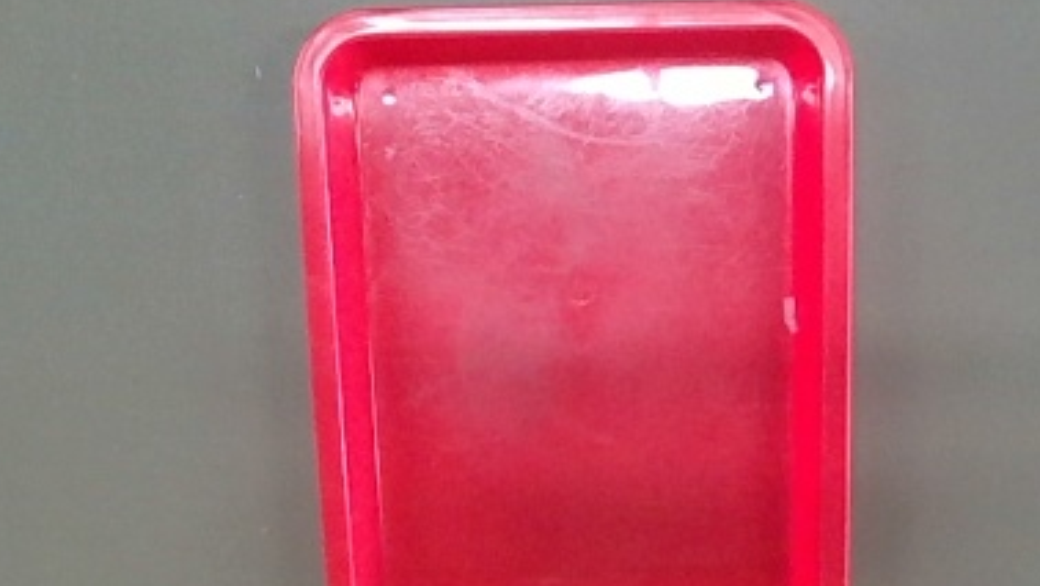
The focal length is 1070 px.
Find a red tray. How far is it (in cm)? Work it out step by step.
Position in the image: (576, 361)
Opposite edges: (310, 346), (849, 332)
Apparent span = √((849 − 310)² + (346 − 332)²) = 539 px
Physical span ≈ 26.5 cm
Distance from the camera = focal length × physical span / apparent span = 1070 × 26.5 / 539 = 52.6 cm
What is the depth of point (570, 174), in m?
0.536
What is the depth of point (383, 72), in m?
0.526
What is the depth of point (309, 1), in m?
0.524
